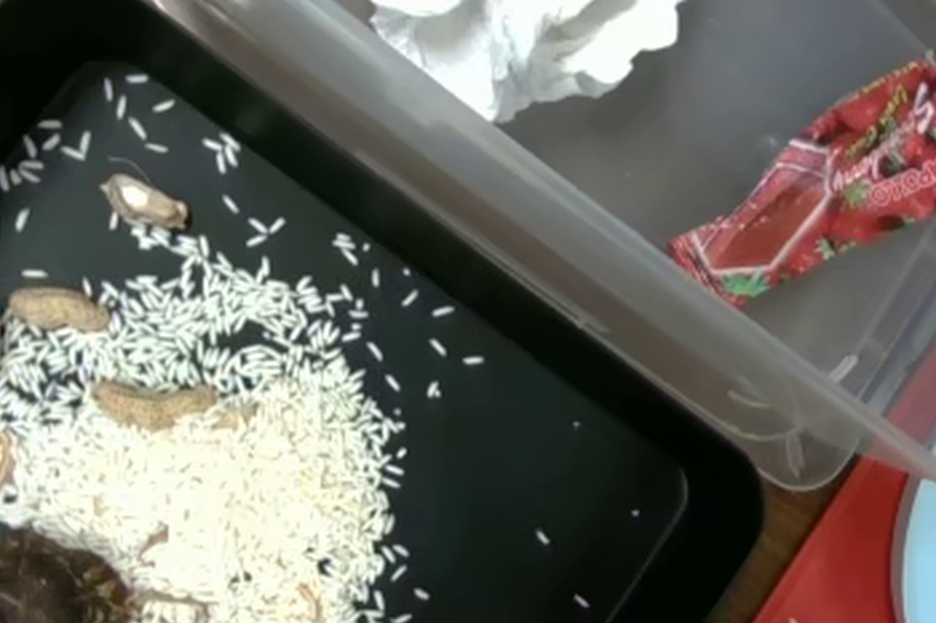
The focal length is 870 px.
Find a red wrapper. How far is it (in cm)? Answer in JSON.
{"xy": [881, 164], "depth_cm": 31.9}
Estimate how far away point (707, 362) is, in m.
0.316
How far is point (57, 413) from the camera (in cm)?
26.5
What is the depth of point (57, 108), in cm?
25.9
